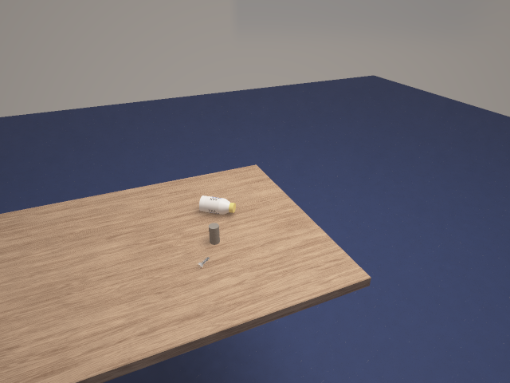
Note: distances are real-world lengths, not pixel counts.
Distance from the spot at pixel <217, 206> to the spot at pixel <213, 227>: 0.132 m
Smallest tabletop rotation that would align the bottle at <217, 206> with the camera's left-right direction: 15°
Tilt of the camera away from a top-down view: 60°
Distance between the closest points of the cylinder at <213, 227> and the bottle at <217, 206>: 0.103 m
